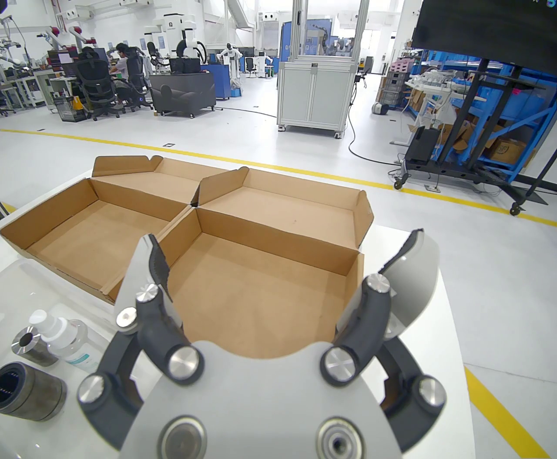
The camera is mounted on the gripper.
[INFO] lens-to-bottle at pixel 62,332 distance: 19 cm
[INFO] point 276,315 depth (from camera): 32 cm
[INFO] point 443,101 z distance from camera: 185 cm
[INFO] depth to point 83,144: 270 cm
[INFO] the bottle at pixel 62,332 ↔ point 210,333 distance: 17 cm
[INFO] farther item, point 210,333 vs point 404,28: Point 404,28
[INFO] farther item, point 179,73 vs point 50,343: Point 179,73
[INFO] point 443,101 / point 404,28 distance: 361 cm
